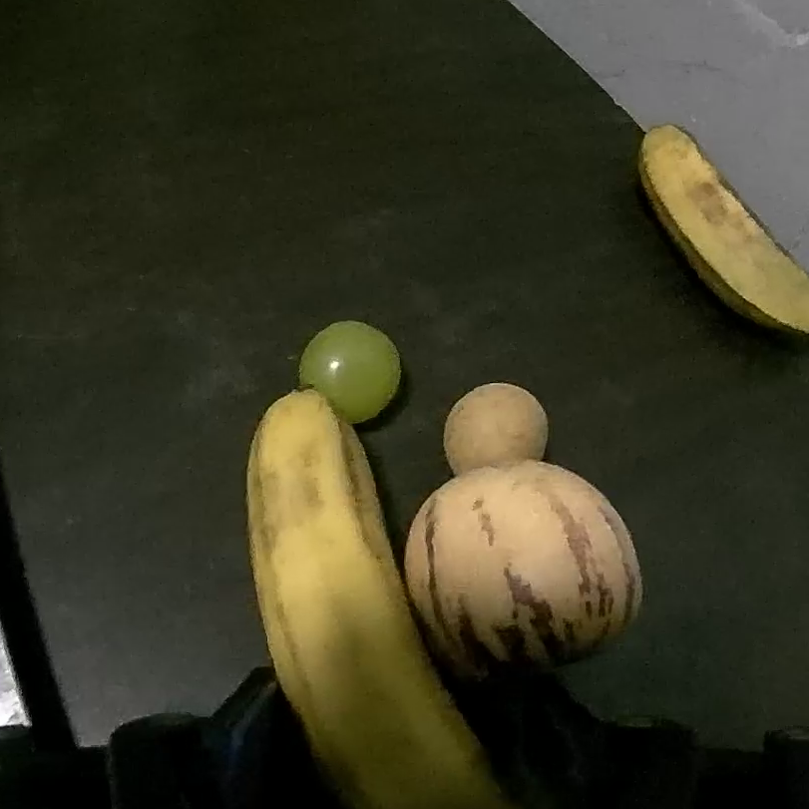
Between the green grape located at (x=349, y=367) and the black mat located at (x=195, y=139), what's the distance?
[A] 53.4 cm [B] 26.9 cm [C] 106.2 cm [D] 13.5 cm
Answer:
D
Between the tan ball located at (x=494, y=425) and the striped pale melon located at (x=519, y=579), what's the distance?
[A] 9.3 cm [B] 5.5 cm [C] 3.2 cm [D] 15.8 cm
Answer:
B
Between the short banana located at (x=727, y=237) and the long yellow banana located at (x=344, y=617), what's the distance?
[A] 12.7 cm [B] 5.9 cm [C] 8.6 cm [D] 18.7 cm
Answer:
D
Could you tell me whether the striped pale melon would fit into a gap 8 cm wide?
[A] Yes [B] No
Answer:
A
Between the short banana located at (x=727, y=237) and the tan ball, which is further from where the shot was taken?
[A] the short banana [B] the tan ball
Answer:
A
